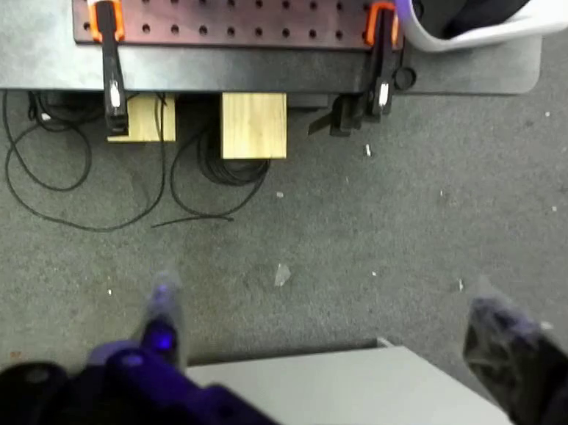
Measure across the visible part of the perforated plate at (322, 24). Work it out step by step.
Physical span ≈ 19.6 cm
Edges: (125, 24), (365, 24)
Span in the image = 365 - 125 = 240 px
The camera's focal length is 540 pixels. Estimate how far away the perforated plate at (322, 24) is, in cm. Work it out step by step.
Depth = focal length * physical span / span in the image = 540 * 19.6 / 240 = 44.1 cm
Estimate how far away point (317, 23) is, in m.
0.444
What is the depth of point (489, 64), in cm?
47.0
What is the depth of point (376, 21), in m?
0.439
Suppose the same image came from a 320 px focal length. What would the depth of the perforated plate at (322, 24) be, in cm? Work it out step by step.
Depth = focal length * physical span / span in the image = 320 * 19.6 / 240 = 26.1 cm
